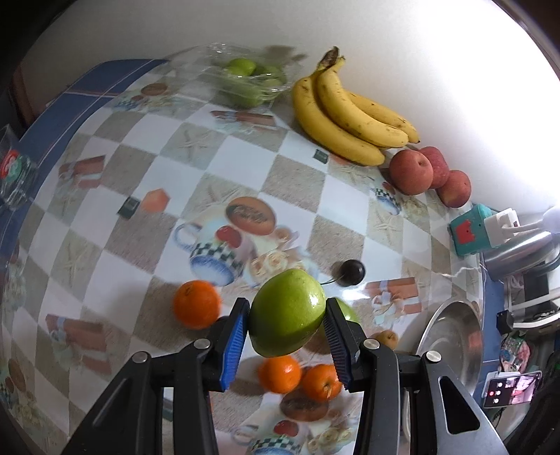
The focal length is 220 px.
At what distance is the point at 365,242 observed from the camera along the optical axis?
246mm

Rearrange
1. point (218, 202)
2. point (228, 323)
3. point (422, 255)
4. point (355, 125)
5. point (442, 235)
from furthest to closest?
1. point (442, 235)
2. point (422, 255)
3. point (355, 125)
4. point (218, 202)
5. point (228, 323)

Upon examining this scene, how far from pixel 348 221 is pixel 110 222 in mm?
269

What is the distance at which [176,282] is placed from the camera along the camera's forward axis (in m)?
0.178

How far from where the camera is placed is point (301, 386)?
17.7 centimetres

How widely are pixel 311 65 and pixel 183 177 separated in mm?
301

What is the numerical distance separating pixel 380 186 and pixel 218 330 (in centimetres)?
29.3

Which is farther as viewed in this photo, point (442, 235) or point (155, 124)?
point (442, 235)

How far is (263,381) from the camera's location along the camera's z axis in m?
0.149

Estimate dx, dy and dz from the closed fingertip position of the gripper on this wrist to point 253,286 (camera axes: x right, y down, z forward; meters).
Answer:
(-0.028, 0.003, 0.066)

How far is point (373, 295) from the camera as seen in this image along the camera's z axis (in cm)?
22.8

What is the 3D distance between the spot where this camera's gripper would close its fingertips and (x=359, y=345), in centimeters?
6.4

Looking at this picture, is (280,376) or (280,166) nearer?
(280,376)

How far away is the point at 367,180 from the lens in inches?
11.15

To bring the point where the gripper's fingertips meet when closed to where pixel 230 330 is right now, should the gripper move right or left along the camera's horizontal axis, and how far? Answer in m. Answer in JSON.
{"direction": "left", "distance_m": 0.022}

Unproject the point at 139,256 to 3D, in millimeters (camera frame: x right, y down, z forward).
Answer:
(-138, 10, 173)

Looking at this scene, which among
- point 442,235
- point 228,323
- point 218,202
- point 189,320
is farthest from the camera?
point 442,235

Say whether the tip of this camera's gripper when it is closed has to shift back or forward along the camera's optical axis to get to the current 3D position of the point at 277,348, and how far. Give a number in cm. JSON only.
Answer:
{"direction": "back", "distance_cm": 2.8}

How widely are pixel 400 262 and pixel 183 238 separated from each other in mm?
260

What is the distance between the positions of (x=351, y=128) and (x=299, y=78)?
116 millimetres

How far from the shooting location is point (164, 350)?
0.506ft

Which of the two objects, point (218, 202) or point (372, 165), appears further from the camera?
point (372, 165)

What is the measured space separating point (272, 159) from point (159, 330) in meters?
0.222

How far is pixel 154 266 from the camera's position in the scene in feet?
0.575

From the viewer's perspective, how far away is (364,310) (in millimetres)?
220

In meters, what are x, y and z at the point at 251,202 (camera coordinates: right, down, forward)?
(-0.034, -0.046, 0.222)

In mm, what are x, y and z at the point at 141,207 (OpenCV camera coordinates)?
(-148, -41, 187)
